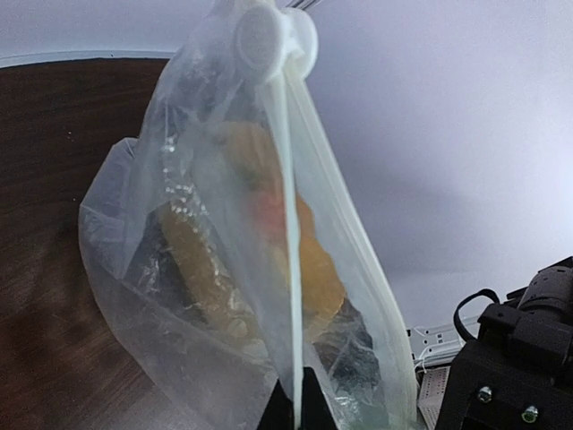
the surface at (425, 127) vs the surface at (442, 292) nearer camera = surface at (425, 127)
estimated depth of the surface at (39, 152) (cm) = 28
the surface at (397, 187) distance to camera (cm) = 67
